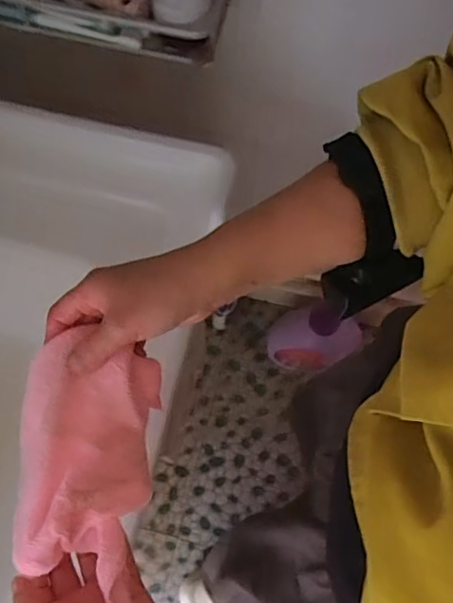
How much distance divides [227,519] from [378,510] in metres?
1.046

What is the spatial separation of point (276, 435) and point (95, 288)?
102.5 cm

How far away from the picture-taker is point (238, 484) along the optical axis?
125.7 centimetres

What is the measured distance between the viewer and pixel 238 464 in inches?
50.13

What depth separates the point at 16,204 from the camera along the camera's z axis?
23.90 inches

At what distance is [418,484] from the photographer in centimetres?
23.7

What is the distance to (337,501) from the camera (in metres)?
0.381

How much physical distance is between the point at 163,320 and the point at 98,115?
55.7 centimetres

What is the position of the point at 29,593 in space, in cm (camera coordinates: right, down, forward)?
(-11.1, 16.6, 29.8)

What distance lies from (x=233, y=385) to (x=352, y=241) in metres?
1.005

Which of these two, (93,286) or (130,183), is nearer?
(93,286)

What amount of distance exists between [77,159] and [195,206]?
0.456 feet

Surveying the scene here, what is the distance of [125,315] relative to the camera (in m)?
0.331

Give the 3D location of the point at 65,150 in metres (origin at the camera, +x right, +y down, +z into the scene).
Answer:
(-0.176, -0.162, 0.599)

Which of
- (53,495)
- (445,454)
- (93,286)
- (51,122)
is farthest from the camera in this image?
(51,122)

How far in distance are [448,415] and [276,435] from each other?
1121 mm

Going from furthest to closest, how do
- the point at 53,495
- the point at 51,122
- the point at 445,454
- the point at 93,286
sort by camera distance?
the point at 51,122 > the point at 93,286 > the point at 53,495 > the point at 445,454

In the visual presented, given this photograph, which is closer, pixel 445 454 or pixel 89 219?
pixel 445 454

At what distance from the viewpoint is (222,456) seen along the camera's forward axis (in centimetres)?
127.3

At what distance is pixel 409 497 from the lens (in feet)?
0.785

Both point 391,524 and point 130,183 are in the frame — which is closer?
point 391,524

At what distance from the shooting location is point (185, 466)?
4.104 ft

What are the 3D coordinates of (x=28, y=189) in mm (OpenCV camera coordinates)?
(-219, -123, 609)
